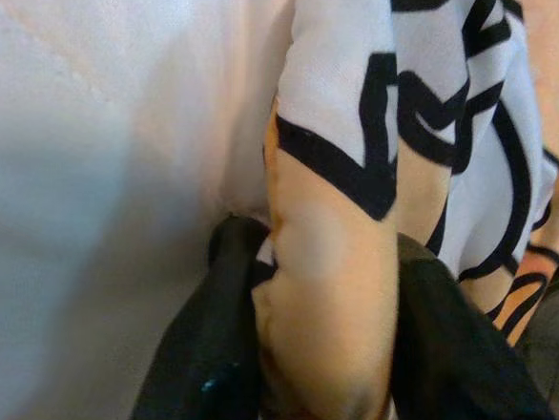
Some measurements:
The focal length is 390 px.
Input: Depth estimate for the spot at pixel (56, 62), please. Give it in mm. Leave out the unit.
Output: 69
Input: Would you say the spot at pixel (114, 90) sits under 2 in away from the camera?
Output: No.
